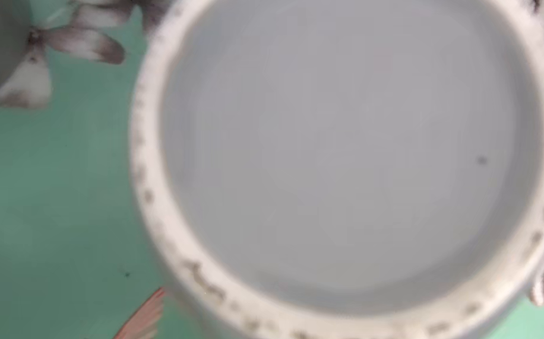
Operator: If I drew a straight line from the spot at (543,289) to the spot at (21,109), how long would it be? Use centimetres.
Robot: 22.5 cm
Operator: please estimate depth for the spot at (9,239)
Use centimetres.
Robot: 13.7 cm
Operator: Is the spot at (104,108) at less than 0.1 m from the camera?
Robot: nope
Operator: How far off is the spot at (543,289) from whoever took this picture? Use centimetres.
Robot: 17.0 cm
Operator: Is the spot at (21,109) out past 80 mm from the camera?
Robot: yep
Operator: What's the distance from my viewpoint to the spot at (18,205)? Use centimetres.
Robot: 14.1 cm
